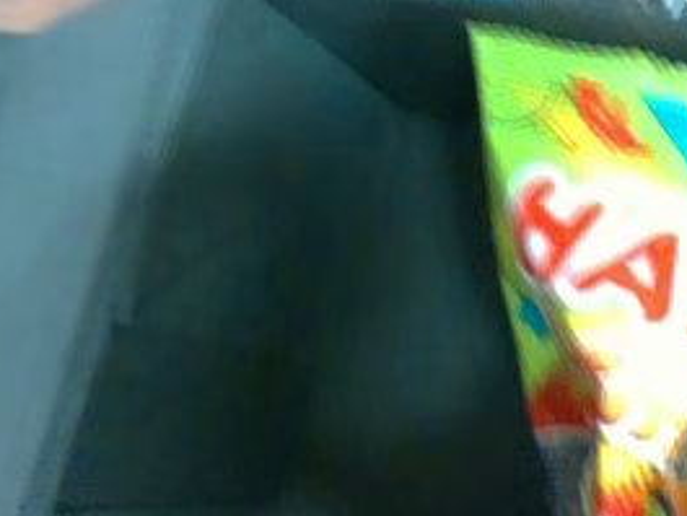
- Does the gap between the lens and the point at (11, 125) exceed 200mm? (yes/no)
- Yes.
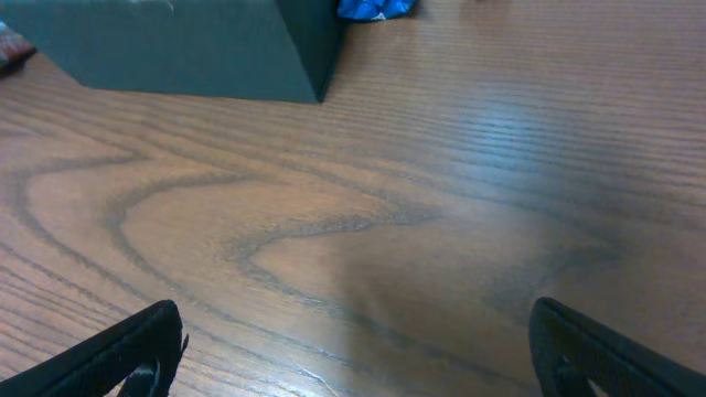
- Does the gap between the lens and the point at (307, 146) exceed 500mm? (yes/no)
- No.
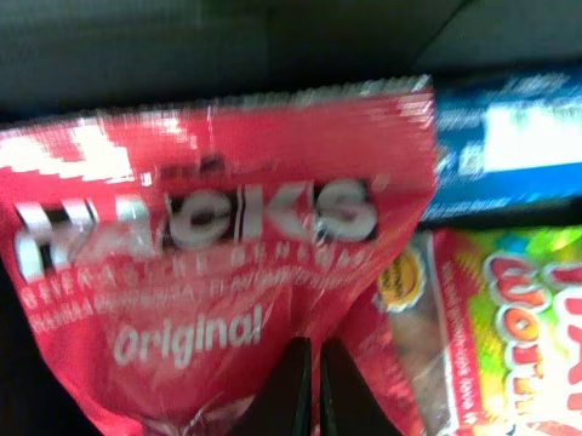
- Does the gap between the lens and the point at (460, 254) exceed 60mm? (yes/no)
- Yes.
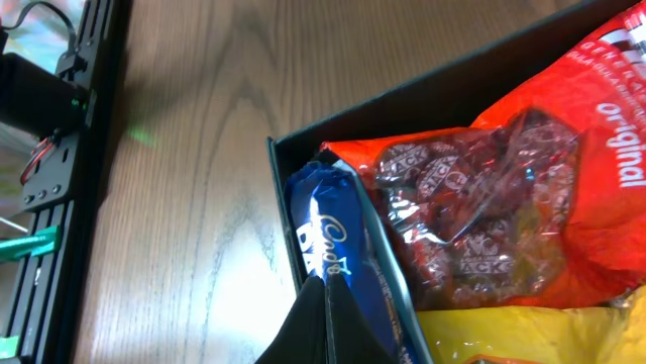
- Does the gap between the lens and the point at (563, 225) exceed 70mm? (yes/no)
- Yes.
